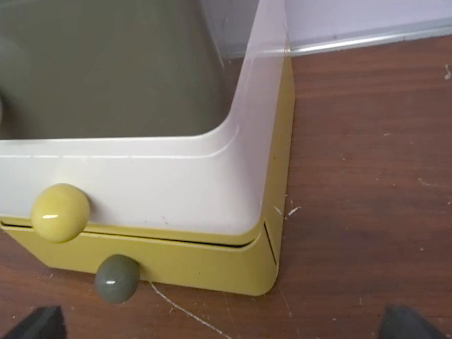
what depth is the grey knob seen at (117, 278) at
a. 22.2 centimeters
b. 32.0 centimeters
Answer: a
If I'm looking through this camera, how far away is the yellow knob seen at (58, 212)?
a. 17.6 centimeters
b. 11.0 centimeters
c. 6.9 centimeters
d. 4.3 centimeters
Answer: a
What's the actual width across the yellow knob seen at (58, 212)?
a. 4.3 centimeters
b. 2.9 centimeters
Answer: b
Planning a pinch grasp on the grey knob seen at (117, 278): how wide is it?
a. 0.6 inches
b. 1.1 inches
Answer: b
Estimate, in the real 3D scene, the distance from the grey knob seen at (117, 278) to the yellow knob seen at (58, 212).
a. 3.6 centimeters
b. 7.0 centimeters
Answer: b
